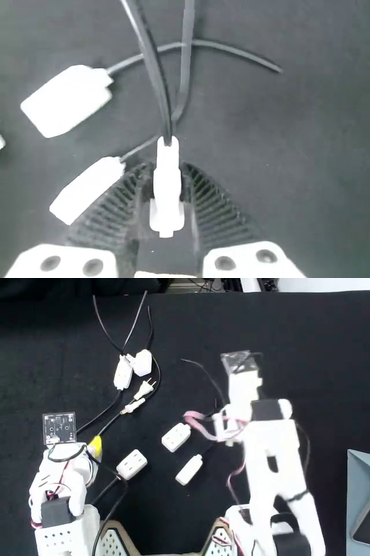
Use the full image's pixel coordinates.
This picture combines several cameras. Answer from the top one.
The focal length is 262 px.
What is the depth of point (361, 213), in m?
0.209
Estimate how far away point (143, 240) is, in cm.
21.8
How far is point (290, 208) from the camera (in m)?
0.209
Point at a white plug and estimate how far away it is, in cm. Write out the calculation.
Pixel: (166, 200)
Edges: (153, 186), (181, 186)
Size in pixels = 181 - 153 = 28 px
Actual size ~ 1.3 cm
Distance = focal length * actual size / size in pixels = 262 * 1.3 / 28 = 12.2 cm
